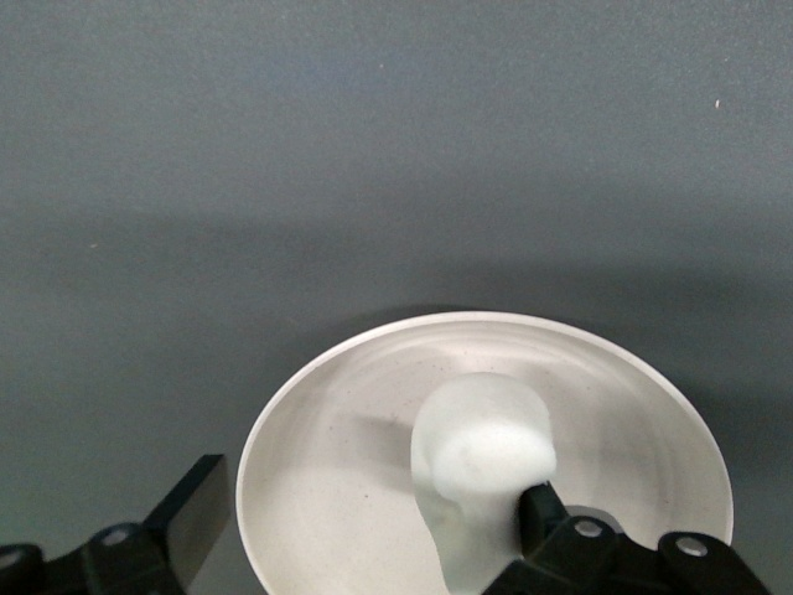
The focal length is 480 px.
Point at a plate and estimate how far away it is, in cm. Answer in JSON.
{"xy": [335, 460], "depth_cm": 22.1}
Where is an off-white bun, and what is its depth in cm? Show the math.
Position in the image: (482, 444)
Edges: (414, 495), (555, 469)
Size in pixels = √((555 − 414)² + (495 − 469)²) = 143 px
Physical size ≈ 4.3 cm
Depth = focal length × physical size ÷ size in pixels = 480 × 4.3 ÷ 143 = 14.4 cm
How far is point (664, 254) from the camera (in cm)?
17.9
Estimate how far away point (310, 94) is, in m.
0.173
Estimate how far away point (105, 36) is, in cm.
17.3
